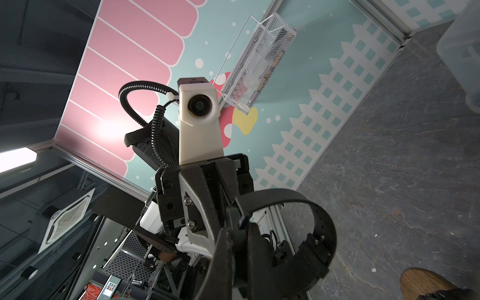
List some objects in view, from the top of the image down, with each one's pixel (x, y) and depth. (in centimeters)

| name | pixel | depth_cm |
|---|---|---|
| white wire mesh basket | [271, 38] | 48.0 |
| brown shoe | [415, 282] | 20.7 |

